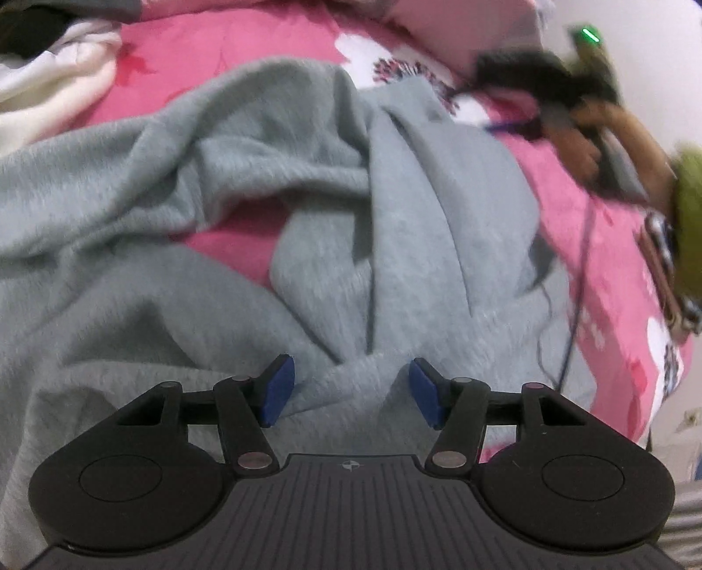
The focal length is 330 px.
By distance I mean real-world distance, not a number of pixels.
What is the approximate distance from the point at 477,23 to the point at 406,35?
0.457 feet

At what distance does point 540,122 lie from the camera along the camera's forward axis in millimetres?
247

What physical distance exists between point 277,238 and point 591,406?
32.5 centimetres

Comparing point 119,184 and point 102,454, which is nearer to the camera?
point 102,454

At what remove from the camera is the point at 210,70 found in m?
0.263

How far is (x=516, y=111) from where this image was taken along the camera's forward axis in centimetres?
43.4

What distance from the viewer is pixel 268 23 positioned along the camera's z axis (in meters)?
0.324

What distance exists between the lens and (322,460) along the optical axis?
0.203ft

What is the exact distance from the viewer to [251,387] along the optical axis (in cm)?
9.4

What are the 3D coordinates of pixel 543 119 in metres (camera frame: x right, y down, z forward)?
(0.178, -0.158, 0.236)

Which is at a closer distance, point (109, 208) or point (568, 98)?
point (109, 208)

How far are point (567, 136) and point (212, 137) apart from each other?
28.5cm

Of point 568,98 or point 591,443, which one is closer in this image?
point 591,443

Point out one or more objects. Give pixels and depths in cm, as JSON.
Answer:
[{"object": "grey fleece garment", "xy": [263, 184], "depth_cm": 18.0}]

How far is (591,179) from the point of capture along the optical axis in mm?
211

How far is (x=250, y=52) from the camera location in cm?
29.0

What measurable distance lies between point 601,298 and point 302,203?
369 mm

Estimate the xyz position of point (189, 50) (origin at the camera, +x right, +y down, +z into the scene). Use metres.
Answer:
(-0.189, -0.276, 0.266)
